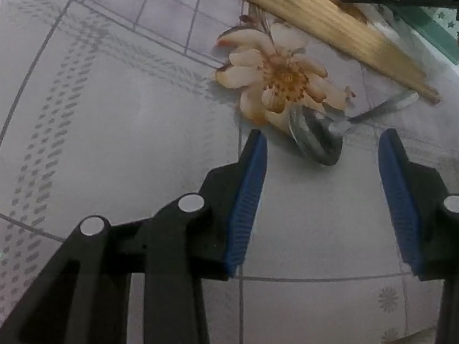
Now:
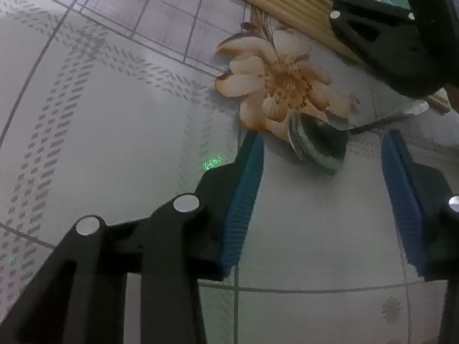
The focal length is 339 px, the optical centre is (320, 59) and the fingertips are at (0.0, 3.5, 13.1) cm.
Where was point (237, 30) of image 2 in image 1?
[236, 23]
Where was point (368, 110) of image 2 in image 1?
[362, 103]
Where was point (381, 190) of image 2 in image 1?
[378, 185]
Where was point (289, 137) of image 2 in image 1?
[289, 128]
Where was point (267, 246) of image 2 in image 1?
[269, 237]
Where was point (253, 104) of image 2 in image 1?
[253, 95]
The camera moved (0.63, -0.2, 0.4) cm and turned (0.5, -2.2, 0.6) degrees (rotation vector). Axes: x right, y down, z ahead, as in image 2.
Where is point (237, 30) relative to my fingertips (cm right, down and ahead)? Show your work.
Match in image 1: (236, 23)
Lens distortion: small
Without the rotation = (236, 23) rotated by (-0.5, 2.2, -0.6) degrees = (249, 27)
Disparity in x = 249 - 237 = 12 px
Pixels from centre = 249 - 320 = -71 px
Depth = (focal length * move right - pixels from centre * move ahead) / disparity = (339 * 0.63 - (-71) * 0.4) / 12 = (213.57 - (-28.4)) / 12 = 241.97 / 12 = 20.2 cm
Right of the camera ~ -5.1 cm
Down from the camera ~ -1.8 cm
From the fingertips = (right, down, depth) - fingertips = (-5.1, -1.8, 20.2) - (0.0, 3.5, 13.1) = (-5.1, -5.3, 7.1) cm
Would the fingertips close on that exact spot? no
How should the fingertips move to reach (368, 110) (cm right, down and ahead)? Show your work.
Match in image 1: (362, 103)
Lens distortion: small
Without the rotation = (362, 103) rotated by (-0.5, 2.2, -0.6) degrees = (376, 106)
Disparity in x = 376 - 368 = 8 px, too small to triangulate
Depth ~ 22.8 cm
Right of the camera = (x - centre x) * depth / focal length = (368 - 320) * 22.8 / 339 = 3.2 cm
Down from the camera = (y - centre y) * depth / focal length = (110 - 59) * 22.8 / 339 = 3.4 cm
From the fingertips = (right, down, depth) - fingertips = (3.2, 3.4, 22.8) - (0.0, 3.5, 13.1) = (3.2, -0.1, 9.7) cm
Would the fingertips close on that exact spot? no
